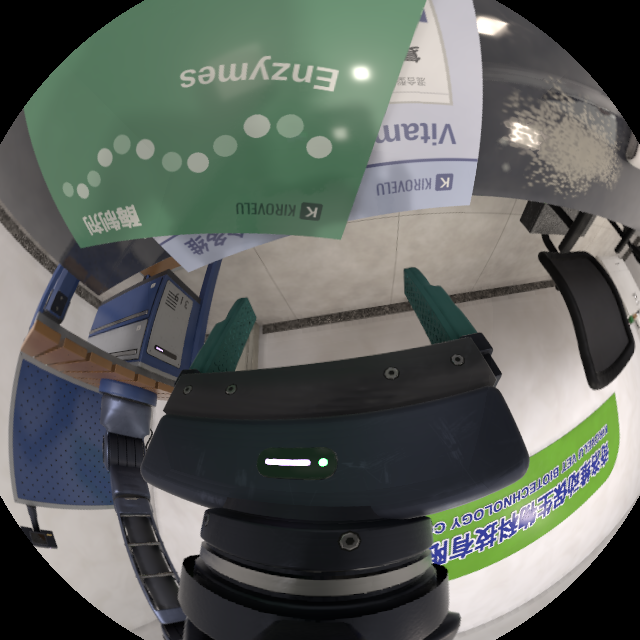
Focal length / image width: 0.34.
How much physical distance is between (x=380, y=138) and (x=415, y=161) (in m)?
0.024

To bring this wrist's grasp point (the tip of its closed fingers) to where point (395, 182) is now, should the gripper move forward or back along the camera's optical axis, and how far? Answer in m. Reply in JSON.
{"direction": "back", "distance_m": 0.052}

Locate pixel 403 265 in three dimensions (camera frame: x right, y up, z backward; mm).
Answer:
(552, 360, -1352)

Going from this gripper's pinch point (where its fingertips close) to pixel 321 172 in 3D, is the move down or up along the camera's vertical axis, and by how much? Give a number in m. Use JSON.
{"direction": "up", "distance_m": 0.055}

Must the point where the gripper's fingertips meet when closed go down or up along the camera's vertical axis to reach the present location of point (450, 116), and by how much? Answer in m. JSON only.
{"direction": "up", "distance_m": 0.081}

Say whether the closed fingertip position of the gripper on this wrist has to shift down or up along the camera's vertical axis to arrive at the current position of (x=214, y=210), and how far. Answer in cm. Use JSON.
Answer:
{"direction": "up", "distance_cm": 4.4}

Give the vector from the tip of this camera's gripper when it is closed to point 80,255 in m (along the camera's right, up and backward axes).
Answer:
(-0.315, 0.066, -0.001)

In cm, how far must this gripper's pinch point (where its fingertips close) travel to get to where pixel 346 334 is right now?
161.0

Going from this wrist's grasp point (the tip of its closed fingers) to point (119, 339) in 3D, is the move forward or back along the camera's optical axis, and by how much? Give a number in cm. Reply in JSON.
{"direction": "forward", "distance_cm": 33.8}

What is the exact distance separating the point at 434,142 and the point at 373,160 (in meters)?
0.035

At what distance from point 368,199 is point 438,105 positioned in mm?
69

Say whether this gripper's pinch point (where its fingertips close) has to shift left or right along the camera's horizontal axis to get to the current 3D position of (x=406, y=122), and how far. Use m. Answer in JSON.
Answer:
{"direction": "right", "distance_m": 0.037}

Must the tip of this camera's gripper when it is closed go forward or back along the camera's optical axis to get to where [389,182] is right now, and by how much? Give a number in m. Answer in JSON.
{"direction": "back", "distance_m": 0.052}

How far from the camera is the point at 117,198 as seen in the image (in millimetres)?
76

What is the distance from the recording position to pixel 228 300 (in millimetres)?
1561

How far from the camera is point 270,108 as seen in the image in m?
0.060

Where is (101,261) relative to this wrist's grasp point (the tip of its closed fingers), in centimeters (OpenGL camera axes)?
(-28.3, 5.7, -2.3)

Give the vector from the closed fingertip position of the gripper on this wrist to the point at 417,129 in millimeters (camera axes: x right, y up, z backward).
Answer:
(44, 74, 81)

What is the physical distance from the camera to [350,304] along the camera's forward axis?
1.740 metres

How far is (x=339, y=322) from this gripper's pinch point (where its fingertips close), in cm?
166.1
